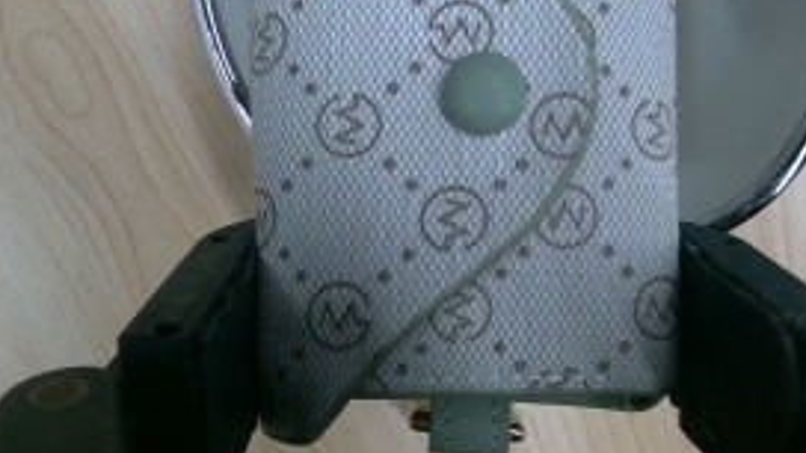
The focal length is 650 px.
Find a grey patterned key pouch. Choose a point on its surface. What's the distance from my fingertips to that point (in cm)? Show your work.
Where the fingertips would meet: at (458, 259), depth ~ 11.2 cm
Grey patterned key pouch: at (466, 214), depth ~ 7.6 cm
Forward = object depth - fingertip depth = 7.6 - 11.2 = -3.6 cm
Right of the fingertips ~ -0.2 cm
Down from the fingertips ~ -0.7 cm
Straight-line distance = sqrt(forward**2 + right**2 + down**2) = sqrt((-3.6)**2 + (-0.2)**2 + (-0.7)**2) = 3.7 cm
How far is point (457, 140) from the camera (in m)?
0.076
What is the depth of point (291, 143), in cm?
7.7
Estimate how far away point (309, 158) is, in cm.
7.7
